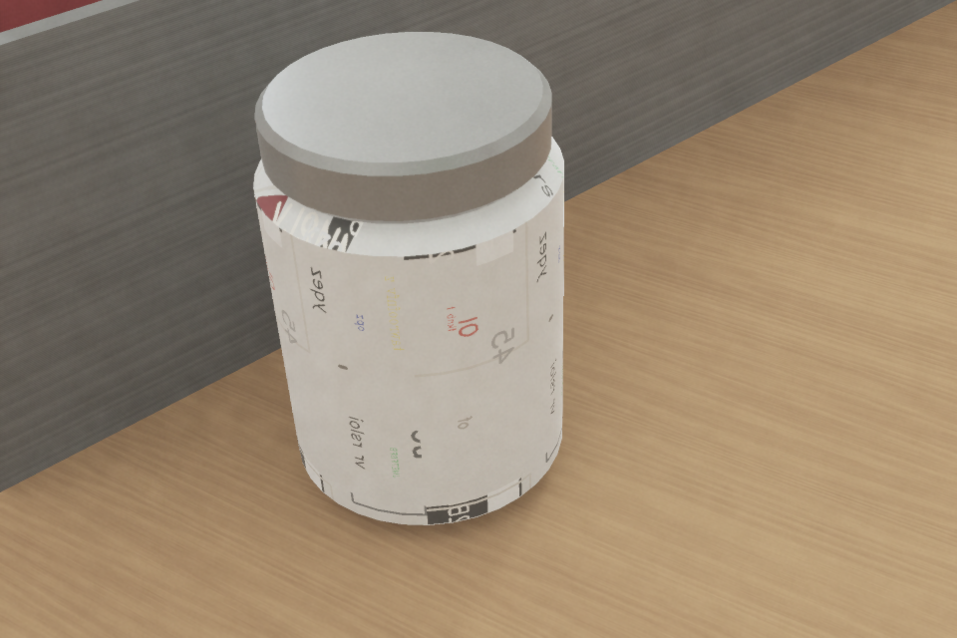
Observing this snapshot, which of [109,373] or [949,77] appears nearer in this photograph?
[109,373]

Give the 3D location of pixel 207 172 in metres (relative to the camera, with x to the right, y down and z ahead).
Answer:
(-0.073, -0.040, 0.329)

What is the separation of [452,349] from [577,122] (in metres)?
0.17

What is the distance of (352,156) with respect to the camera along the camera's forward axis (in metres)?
0.25

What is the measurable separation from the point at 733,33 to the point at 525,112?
222 mm

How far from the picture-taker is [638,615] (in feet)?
0.95

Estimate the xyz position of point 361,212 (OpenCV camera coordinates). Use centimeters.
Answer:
(-2.5, -2.2, 25.5)

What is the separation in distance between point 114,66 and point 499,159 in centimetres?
10.6

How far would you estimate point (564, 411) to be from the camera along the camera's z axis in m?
0.35

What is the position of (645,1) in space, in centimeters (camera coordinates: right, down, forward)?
(5.7, -10.9, 41.7)

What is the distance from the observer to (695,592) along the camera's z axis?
0.29 m

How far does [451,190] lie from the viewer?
0.25 metres

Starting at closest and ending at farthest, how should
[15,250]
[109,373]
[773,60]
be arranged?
1. [15,250]
2. [109,373]
3. [773,60]

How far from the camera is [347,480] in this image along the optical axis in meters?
0.31

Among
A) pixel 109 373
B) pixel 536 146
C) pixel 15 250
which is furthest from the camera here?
pixel 109 373

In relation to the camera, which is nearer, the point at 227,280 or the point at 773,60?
the point at 227,280

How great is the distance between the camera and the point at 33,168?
0.29 metres

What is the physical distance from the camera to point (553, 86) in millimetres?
406

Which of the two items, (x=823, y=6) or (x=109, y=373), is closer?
(x=109, y=373)

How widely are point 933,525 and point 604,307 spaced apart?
0.401ft

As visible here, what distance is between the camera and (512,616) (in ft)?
0.96

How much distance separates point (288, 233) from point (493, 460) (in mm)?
78

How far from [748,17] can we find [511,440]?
23.5 centimetres
